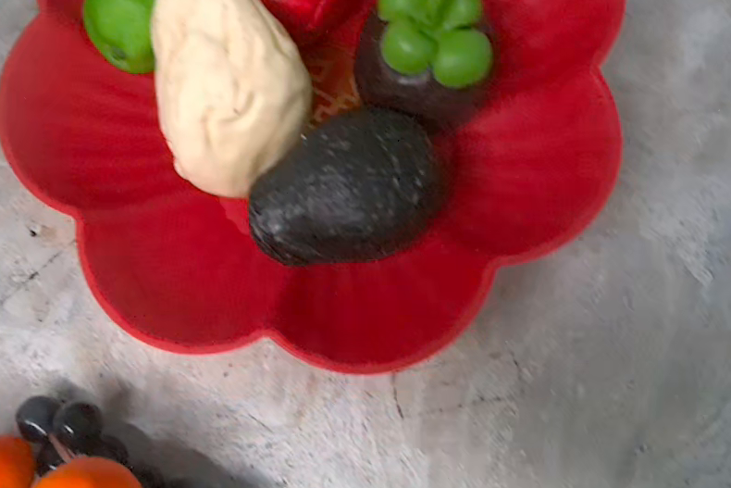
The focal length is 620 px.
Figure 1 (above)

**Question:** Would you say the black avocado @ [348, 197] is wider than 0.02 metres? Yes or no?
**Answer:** yes

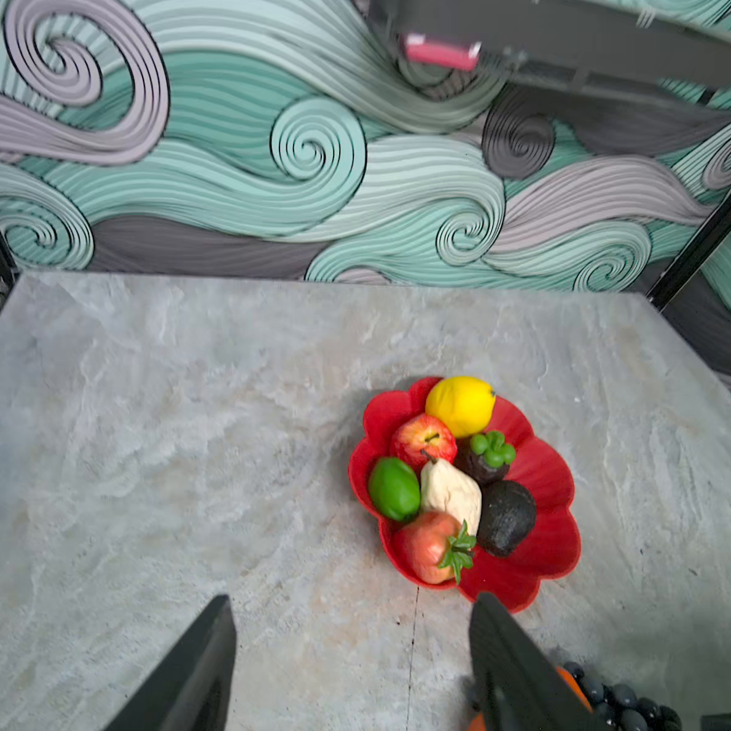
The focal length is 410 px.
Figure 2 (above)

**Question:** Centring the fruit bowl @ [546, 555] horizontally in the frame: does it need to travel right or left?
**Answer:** left

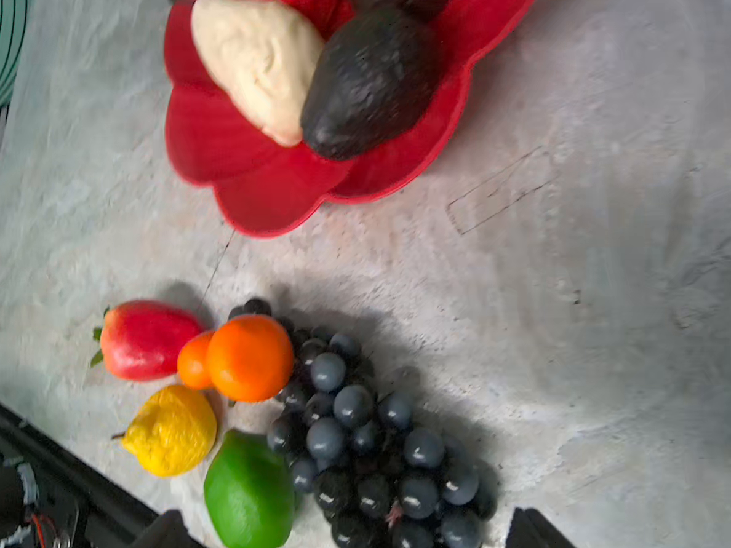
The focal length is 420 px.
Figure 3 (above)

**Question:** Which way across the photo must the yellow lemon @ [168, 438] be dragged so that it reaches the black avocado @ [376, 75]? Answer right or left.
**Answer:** right

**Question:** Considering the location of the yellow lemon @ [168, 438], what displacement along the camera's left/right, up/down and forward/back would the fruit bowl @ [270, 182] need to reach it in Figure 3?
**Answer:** 0.066 metres to the left, then 0.153 metres down, then 0.000 metres forward

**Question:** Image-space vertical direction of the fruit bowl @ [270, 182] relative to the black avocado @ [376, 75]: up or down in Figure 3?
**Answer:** down

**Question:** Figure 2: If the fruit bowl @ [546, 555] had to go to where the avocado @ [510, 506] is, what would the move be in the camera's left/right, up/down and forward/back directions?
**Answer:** 0.037 metres to the left, then 0.046 metres up, then 0.002 metres forward

